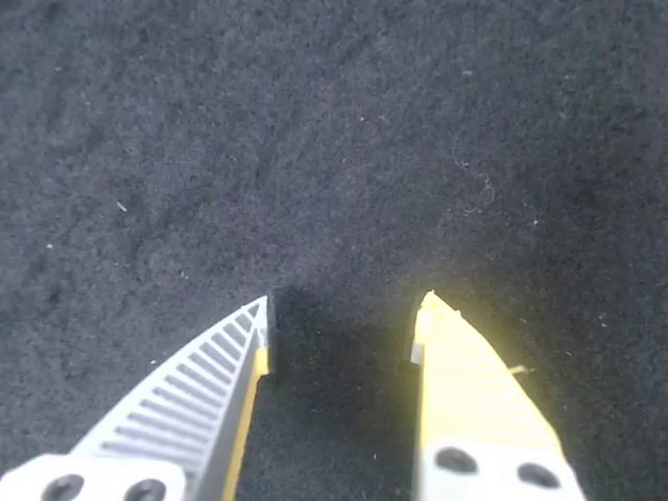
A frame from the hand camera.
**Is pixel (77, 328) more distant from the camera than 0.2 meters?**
No

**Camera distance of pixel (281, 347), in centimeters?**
13.0 centimeters

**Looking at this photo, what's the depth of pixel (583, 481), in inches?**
5.4 inches

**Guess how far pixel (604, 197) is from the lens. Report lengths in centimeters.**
12.9 centimeters

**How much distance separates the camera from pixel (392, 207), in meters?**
0.127 meters

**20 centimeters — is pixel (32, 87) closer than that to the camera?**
Yes

